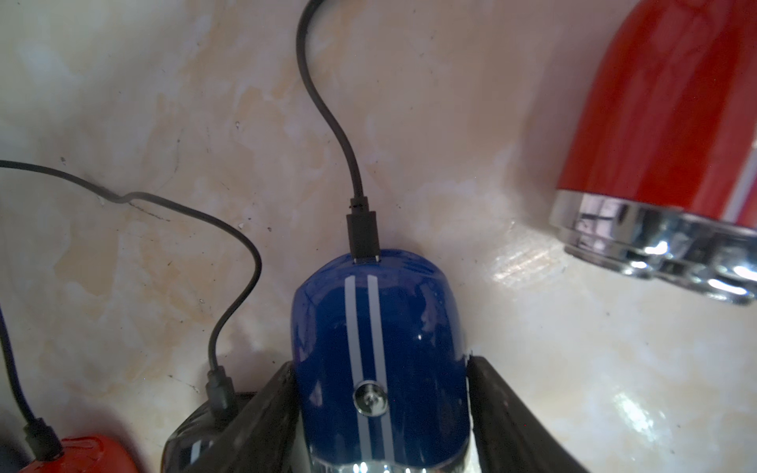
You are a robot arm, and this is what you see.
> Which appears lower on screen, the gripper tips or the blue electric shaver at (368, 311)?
In the picture, the gripper tips appear lower than the blue electric shaver at (368, 311).
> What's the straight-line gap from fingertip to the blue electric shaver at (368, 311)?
Measured from the fingertips, the blue electric shaver at (368, 311) is 3.5 centimeters away.
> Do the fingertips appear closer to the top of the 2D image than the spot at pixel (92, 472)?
Yes.
